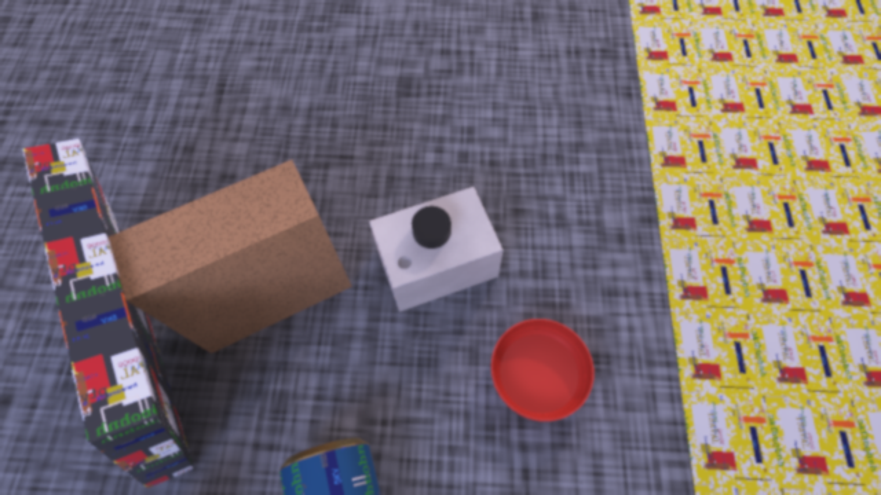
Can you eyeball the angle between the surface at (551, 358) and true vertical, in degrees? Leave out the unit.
90
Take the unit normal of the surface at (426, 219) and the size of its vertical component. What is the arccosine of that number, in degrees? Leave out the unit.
0
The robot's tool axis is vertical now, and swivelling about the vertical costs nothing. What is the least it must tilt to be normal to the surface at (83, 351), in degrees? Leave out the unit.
16
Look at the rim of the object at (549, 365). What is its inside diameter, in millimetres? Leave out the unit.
64
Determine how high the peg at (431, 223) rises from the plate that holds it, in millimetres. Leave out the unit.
12
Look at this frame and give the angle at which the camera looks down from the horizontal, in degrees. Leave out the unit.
65
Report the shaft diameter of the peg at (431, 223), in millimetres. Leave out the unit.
26
